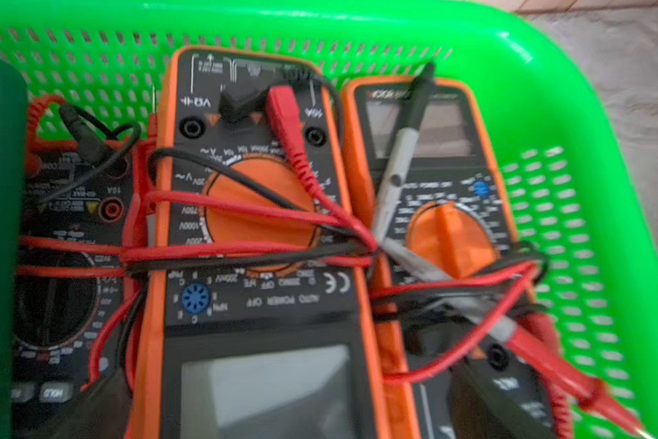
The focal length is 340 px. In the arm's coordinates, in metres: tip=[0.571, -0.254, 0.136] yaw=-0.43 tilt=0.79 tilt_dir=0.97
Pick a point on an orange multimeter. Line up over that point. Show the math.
Orange multimeter: at (266, 229)
Going straight down, the gripper lands at: (278, 371)
Offset right in the image ≈ -0.005 m
Offset up in the image ≈ 0.044 m
Image right, in the arm's axes = (cos(yaw), sin(yaw)) = (cos(-0.43), sin(-0.43)) = (0.909, -0.417)
Image up, in the arm's axes = (-sin(yaw), cos(yaw)) = (0.417, 0.909)
Move = offset right · image right + offset up · image up = -0.005 · (0.909, -0.417) + 0.044 · (0.417, 0.909) = (0.014, 0.042) m
Target = tip + move = (0.571, -0.254) + (0.014, 0.042) = (0.585, -0.212) m
Length of the move = √(0.014² + 0.042²) = 0.044 m
Already lined up (within 0.02 m)? 0.044 ≥ 0.02, so no
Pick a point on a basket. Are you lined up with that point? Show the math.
Basket: at (283, 6)
Going straight down, the gripper lands at: (278, 371)
Offset right in the image ≈ 0.002 m
Offset up in the image ≈ 0.140 m
Image right, in the arm's axes = (cos(yaw), sin(yaw)) = (cos(-0.43), sin(-0.43)) = (0.909, -0.417)
Image up, in the arm's axes = (-sin(yaw), cos(yaw)) = (0.417, 0.909)
Move = offset right · image right + offset up · image up = 0.002 · (0.909, -0.417) + 0.140 · (0.417, 0.909) = (0.060, 0.126) m
Target = tip + move = (0.571, -0.254) + (0.060, 0.126) = (0.631, -0.128) m
Length of the move = √(0.060² + 0.126²) = 0.140 m
Lined up (within 0.02 m)? 0.140 ≥ 0.02, so no
